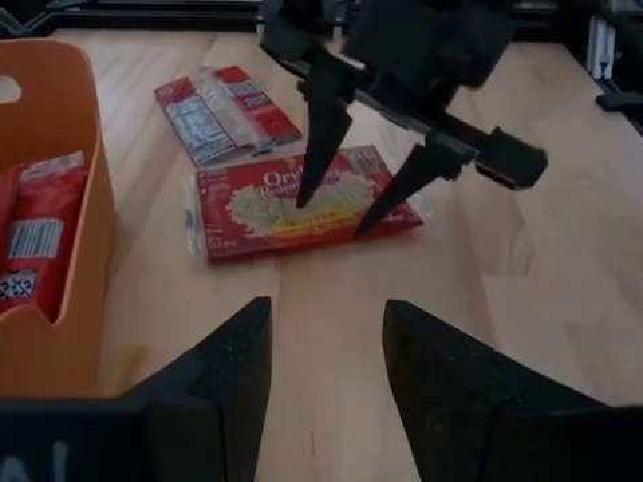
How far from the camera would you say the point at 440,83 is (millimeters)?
About 248 millimeters

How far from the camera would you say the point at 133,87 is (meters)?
About 0.509 meters

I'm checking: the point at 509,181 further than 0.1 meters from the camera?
Yes

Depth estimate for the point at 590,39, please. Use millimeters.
About 573 millimeters

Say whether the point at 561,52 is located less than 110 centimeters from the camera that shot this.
Yes

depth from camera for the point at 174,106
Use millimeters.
About 462 millimeters

